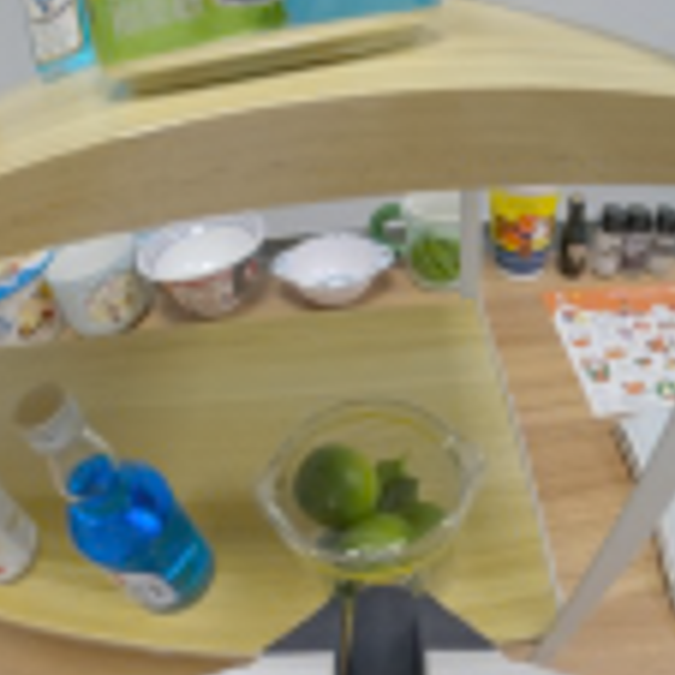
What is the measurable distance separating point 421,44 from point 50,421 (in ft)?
0.397

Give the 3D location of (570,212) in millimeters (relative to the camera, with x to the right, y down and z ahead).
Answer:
(255, -140, 525)

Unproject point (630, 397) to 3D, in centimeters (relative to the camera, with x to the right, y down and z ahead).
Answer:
(26.4, 5.3, 41.9)

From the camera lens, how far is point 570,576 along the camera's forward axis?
0.307 metres

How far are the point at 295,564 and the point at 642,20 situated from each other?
84.20 inches

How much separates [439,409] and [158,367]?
0.518 feet

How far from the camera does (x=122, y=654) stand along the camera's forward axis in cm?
29.8

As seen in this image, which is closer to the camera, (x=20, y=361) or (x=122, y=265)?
(x=20, y=361)

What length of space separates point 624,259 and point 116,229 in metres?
0.619

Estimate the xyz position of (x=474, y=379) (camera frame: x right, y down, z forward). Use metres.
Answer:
(0.067, 0.020, 0.248)

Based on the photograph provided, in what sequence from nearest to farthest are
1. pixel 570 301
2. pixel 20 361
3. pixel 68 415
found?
pixel 68 415
pixel 20 361
pixel 570 301

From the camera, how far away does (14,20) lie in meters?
1.323

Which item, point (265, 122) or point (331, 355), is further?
point (331, 355)

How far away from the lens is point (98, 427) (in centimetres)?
25.5

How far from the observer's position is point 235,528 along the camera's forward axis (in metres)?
0.201

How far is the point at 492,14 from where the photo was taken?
0.109 metres

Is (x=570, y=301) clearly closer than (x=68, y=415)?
No

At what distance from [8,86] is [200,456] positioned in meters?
1.836

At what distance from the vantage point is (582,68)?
0.049m

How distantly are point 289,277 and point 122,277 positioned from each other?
191 mm

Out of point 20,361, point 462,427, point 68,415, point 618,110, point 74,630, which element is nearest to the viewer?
point 618,110

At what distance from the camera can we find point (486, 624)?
156 mm

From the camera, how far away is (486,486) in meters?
0.200
